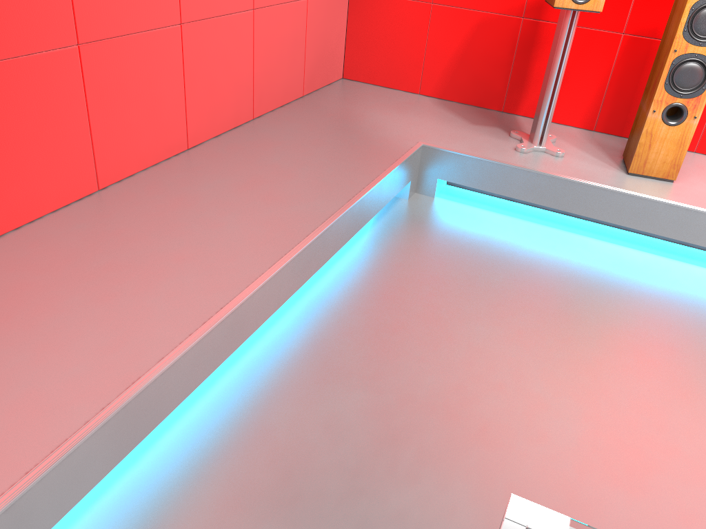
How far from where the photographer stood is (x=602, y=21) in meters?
3.03

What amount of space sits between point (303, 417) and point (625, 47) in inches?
99.2

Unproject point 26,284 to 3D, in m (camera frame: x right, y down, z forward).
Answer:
(-0.89, 0.05, 1.66)

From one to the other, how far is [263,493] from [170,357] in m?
0.39

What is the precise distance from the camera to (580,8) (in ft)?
8.42

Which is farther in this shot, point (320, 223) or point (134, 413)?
point (320, 223)

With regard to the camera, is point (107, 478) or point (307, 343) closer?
point (107, 478)

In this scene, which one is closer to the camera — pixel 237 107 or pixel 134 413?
pixel 134 413

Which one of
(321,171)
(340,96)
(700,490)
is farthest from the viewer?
(340,96)

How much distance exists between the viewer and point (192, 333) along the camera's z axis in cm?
154

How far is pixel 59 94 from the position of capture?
1.90 metres

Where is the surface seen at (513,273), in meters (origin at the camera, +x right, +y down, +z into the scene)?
(0.63, 0.04, 2.42)

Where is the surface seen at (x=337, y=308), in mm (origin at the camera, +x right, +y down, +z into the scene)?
(-54, 152, 2119)

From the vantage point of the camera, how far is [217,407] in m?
1.67

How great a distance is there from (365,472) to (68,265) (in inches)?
40.1

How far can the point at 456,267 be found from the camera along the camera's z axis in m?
2.42

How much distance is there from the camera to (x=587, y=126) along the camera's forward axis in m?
3.28

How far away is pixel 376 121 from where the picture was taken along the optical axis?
310cm

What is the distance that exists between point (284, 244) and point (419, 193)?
47.2 inches

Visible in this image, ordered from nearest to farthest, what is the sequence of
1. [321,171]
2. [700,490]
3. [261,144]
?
[700,490], [321,171], [261,144]

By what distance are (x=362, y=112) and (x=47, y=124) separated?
169cm

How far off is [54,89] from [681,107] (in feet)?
7.89

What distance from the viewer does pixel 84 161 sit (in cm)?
207
